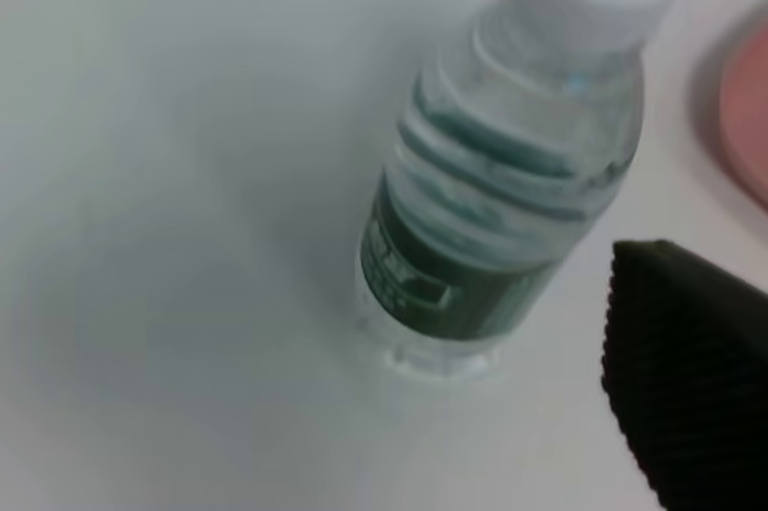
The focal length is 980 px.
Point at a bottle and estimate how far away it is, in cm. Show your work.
Location: (513, 196)
Edges: (410, 94), (622, 181)
Size in pixels = √((622 - 410)² + (181 - 94)²) = 229 px
True size ≈ 5.6 cm
Distance from the camera = focal length × true size / size in pixels = 980 × 5.6 / 229 = 24.0 cm
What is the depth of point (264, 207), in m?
0.363
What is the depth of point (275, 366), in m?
0.330
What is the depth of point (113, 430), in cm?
31.4
